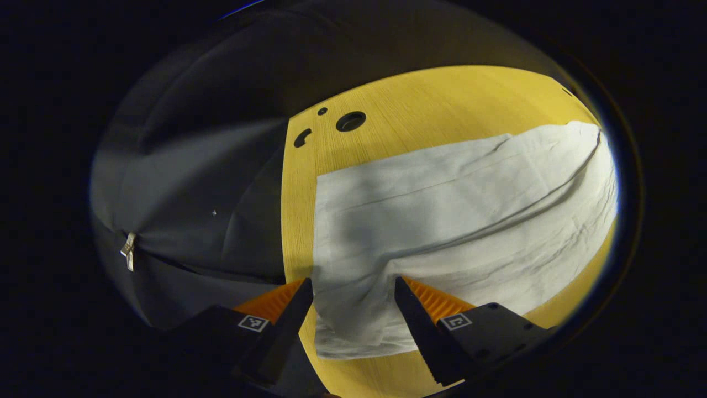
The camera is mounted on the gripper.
Going straight from the yellow wooden table at (420,105) to point (400,175) covers 165 mm.
With point (355,231) set to zero depth, the yellow wooden table at (420,105) sits at 48 mm.
Between point (400,175) and point (412,257), the one lying at greater depth is point (400,175).
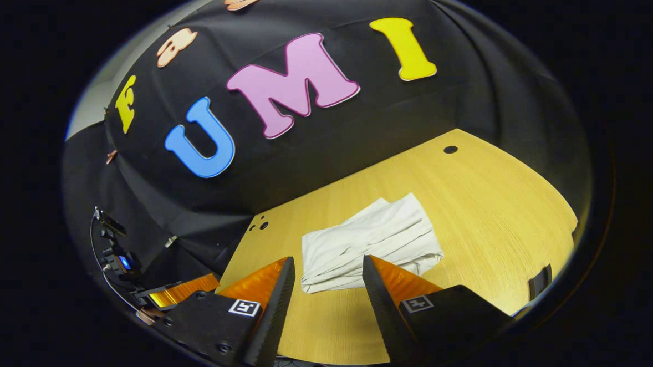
Going straight from the trousers at (370,241) to point (406,253) covers 103 mm.
Between the trousers at (370,241) and point (406,253), the one lying at greater depth is the trousers at (370,241).
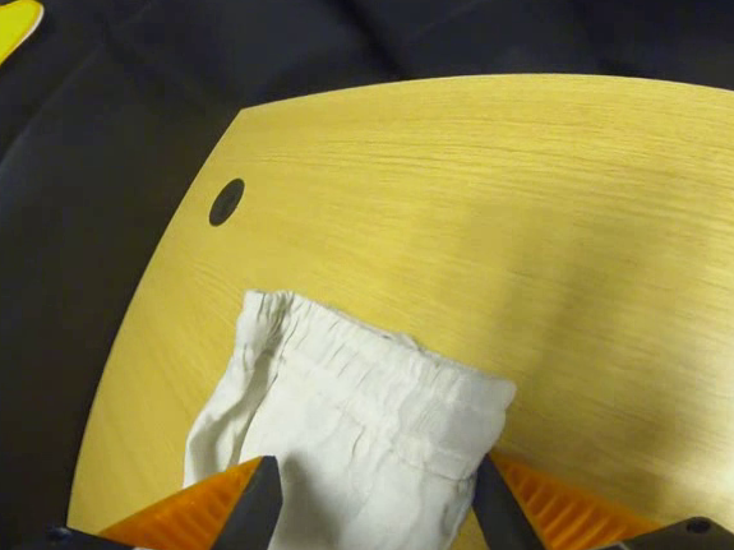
Going straight from point (719,268) to point (24,225) covers 557 mm.
Between point (564,15) and point (544,91), the one lying at greater depth is point (564,15).
